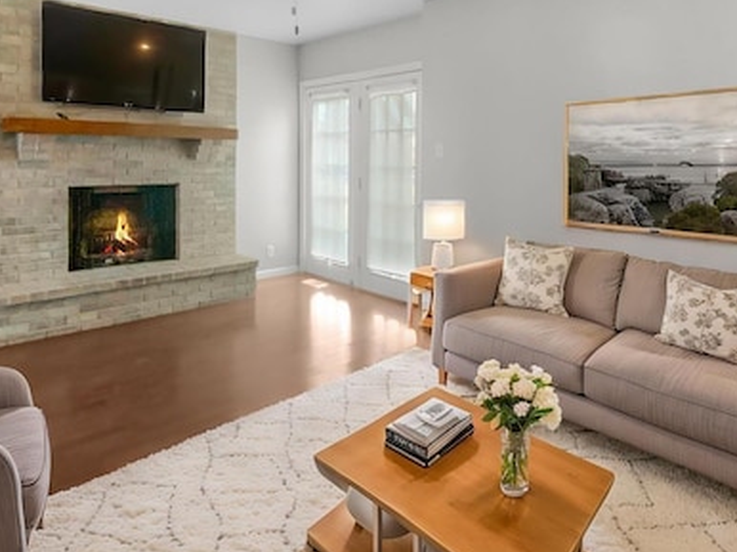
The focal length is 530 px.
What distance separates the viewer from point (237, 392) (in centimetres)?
334

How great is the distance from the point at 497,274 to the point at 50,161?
3.86 m

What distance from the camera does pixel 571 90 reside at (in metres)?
3.48

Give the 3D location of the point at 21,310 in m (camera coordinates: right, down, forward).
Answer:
(-2.63, 0.24, 4.18)

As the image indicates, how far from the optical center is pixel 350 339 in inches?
168

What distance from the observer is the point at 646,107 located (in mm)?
3128

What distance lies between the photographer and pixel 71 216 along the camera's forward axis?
4.77 m

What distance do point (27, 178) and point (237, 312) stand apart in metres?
2.08

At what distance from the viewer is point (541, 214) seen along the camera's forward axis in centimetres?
378

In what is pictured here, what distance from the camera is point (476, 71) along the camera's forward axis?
4022 millimetres

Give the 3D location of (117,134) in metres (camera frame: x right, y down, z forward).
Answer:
(-2.21, -1.27, 4.67)

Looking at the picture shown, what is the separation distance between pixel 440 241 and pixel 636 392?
1.98 meters

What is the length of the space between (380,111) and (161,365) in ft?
10.4

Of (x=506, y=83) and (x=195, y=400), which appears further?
(x=506, y=83)

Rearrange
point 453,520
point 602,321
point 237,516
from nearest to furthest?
1. point 453,520
2. point 237,516
3. point 602,321

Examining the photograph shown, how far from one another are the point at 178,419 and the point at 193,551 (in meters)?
1.07

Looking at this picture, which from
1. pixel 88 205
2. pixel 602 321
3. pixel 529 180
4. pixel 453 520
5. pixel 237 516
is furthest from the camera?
pixel 88 205

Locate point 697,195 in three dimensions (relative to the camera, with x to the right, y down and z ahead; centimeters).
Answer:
(191, -48, 301)

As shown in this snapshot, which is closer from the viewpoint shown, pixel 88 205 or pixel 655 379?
pixel 655 379

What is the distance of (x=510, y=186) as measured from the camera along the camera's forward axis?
3935mm

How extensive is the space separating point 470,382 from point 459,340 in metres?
0.36

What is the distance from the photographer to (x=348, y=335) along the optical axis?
4.35 meters

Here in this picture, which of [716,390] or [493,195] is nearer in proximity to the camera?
[716,390]
